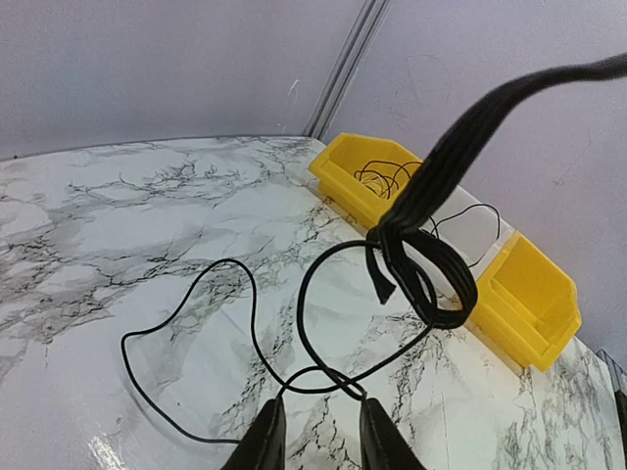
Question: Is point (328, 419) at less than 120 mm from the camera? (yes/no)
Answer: No

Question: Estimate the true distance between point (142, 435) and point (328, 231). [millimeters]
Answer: 270 mm

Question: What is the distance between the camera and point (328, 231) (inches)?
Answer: 14.0 in

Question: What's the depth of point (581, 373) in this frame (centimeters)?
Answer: 33.8 cm

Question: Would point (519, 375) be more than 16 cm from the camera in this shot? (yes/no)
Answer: Yes

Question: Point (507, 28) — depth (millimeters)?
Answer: 416 mm

